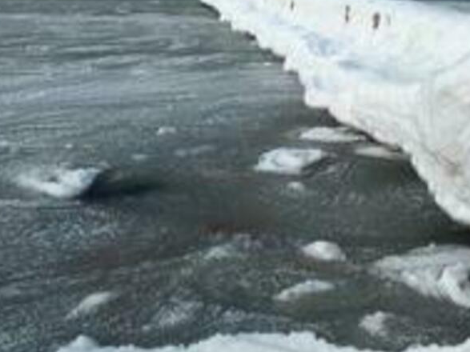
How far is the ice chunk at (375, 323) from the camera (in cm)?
896.9
